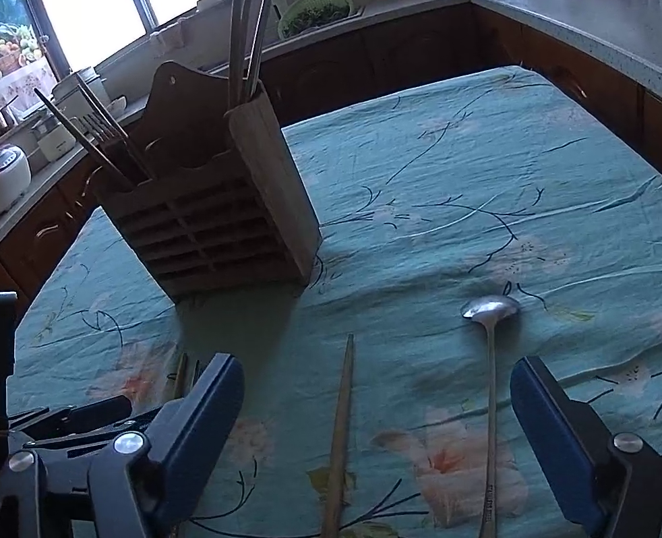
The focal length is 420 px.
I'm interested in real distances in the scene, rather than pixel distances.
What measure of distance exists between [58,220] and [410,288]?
1.36 m

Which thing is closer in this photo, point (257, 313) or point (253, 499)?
point (253, 499)

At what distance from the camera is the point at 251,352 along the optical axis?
28.3 cm

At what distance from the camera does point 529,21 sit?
60.8 cm

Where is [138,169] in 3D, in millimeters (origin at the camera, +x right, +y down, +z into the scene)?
(-163, -81, 315)

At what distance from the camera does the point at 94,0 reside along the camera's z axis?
1.67m

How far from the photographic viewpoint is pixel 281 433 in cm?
22.5

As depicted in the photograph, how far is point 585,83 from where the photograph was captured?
0.49 meters

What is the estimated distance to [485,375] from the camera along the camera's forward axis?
0.20m

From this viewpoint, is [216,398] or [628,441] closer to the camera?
[628,441]

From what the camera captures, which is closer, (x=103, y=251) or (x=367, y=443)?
(x=367, y=443)

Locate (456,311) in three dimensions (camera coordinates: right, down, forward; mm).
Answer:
(75, 26, 242)

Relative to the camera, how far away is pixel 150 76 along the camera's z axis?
1822mm

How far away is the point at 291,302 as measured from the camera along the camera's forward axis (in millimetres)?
308

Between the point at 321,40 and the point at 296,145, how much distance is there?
864 mm

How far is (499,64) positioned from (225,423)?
3.890ft

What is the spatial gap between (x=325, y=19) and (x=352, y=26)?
0.889ft
